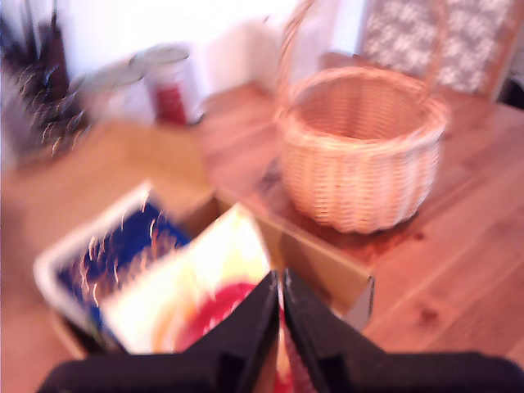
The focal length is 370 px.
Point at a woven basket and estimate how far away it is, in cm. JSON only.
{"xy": [363, 127], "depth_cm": 54.3}
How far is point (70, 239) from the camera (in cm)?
31.8
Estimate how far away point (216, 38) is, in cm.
72.4
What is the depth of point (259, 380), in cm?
9.1
